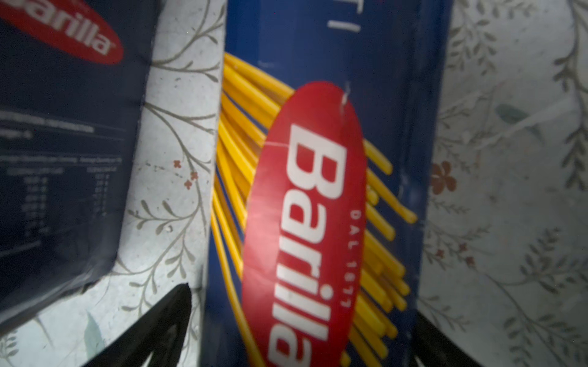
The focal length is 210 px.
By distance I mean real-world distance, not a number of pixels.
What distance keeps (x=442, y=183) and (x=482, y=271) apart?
4.1 cm

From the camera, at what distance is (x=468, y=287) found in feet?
0.30

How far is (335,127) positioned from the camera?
0.05 meters

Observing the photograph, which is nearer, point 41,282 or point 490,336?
point 41,282

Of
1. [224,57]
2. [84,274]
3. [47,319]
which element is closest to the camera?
[224,57]

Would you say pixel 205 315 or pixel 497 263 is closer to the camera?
pixel 205 315

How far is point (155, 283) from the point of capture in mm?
104

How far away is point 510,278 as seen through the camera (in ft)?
0.30

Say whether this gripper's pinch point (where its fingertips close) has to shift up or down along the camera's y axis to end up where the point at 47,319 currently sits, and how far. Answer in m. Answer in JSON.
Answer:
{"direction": "down", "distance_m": 0.020}

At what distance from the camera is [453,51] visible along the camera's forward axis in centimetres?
8.8

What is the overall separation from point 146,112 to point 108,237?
57 millimetres

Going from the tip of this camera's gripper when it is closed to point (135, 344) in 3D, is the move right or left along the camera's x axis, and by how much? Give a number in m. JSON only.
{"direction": "left", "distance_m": 0.043}

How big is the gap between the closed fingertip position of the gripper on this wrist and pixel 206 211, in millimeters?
51

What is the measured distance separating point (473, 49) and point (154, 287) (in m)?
0.18

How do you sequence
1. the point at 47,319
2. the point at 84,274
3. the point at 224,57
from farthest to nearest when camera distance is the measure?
the point at 47,319, the point at 84,274, the point at 224,57

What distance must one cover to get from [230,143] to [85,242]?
76mm

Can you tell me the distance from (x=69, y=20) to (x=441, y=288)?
0.17 m

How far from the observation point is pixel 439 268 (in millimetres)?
93

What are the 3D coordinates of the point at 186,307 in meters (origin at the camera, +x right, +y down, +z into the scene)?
(-0.043, 0.053, 0.091)

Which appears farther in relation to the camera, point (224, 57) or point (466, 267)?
point (466, 267)

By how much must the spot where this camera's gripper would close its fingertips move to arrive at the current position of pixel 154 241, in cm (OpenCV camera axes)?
(-6.3, -2.1, 0.8)

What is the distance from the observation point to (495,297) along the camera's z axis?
9.2 cm

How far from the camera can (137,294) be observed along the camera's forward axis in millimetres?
105

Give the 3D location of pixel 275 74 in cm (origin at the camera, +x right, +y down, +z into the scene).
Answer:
(-0.2, -2.5, 5.3)

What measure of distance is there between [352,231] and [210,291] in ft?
0.15

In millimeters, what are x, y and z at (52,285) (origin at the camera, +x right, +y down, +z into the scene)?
(-82, 36, 73)

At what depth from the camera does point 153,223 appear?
4.01 inches
